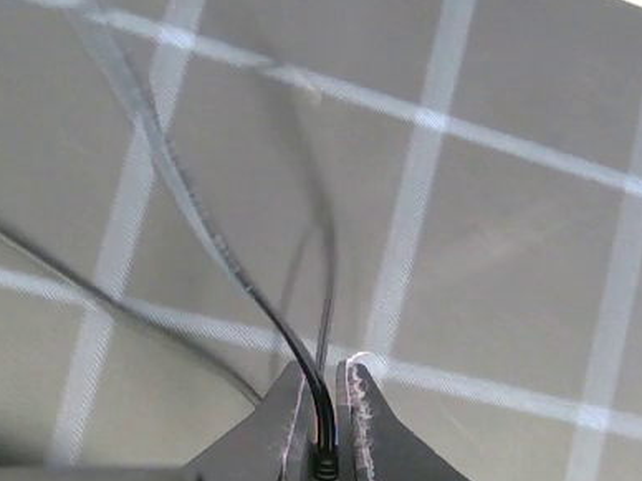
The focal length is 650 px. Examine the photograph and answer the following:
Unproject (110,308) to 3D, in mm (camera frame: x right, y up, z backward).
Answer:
(-79, -26, -244)

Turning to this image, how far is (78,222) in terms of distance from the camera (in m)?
0.246

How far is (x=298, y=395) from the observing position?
0.121 metres

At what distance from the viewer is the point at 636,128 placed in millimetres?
298

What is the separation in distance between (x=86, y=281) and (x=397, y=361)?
0.412 feet

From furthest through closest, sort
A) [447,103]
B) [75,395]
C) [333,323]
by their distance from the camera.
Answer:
[447,103] > [333,323] > [75,395]

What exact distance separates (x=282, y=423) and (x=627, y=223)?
0.797 ft

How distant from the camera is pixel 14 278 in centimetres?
23.9

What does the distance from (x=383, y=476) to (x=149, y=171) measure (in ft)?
0.647

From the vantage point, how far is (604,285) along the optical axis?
0.286 meters

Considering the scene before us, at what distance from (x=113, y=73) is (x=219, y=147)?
0.048m

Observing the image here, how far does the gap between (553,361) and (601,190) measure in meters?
0.080

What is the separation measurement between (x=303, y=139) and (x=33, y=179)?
10.3 cm

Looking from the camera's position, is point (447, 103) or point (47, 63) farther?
point (447, 103)

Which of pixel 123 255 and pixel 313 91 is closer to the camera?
pixel 123 255

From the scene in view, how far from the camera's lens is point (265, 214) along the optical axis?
260mm

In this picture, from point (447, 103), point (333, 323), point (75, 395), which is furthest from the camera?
point (447, 103)

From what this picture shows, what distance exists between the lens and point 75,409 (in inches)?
9.36

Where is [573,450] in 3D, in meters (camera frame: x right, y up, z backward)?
(0.111, -0.093, -0.275)

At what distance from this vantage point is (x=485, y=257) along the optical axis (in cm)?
27.6

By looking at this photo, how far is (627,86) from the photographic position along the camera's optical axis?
0.984ft

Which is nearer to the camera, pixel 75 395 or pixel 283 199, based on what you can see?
pixel 75 395

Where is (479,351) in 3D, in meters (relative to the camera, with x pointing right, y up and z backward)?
(0.067, -0.047, -0.271)
